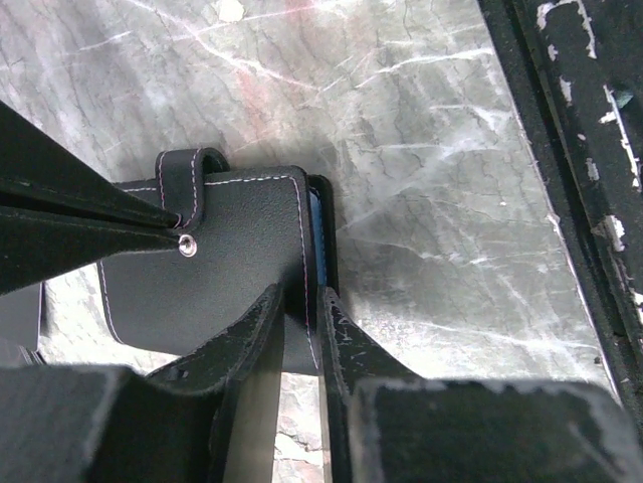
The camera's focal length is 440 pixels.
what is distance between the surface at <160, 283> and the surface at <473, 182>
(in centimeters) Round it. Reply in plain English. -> A straight line from the surface at <160, 283> to the surface at <473, 182> would be 12 cm long.
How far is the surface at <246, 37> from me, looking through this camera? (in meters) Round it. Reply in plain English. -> The surface at <246, 37> lies at roughly 0.15 m from the camera.
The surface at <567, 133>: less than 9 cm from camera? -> no
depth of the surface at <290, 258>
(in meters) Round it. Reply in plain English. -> The depth of the surface at <290, 258> is 0.15 m.
